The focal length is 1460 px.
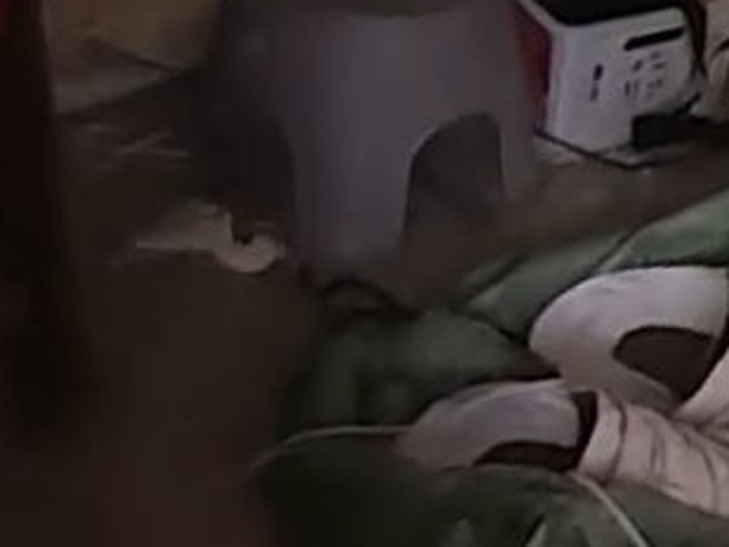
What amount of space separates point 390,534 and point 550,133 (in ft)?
1.505

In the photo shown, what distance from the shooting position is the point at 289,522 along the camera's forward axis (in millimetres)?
1069

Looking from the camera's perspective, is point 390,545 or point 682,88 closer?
point 390,545

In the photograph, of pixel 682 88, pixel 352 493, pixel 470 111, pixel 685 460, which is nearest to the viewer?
pixel 685 460

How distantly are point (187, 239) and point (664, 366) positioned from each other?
427 mm

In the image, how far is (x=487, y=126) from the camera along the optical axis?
1.200 m

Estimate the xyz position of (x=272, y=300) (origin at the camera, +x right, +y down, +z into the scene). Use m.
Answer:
(-0.076, 0.023, 1.224)

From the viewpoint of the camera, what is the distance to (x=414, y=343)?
3.554ft

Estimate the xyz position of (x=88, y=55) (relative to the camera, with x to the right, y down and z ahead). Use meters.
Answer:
(-0.255, -0.202, 1.388)

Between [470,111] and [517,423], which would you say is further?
[470,111]

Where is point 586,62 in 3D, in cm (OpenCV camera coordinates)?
(19.5, -18.6, 128.1)

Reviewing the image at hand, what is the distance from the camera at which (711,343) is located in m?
1.085

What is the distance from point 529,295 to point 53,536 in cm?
39.8

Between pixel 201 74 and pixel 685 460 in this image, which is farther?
pixel 201 74

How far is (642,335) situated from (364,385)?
22.3 centimetres

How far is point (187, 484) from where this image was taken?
3.591 ft

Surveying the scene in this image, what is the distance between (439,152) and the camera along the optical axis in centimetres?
123.4

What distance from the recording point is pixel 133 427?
1.112 m

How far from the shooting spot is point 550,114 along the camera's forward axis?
51.20 inches

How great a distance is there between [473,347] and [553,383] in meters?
0.101

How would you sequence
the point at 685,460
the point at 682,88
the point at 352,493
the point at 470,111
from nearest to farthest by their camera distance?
1. the point at 685,460
2. the point at 352,493
3. the point at 470,111
4. the point at 682,88

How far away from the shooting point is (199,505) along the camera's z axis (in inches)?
42.76

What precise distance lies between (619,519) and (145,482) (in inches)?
15.31
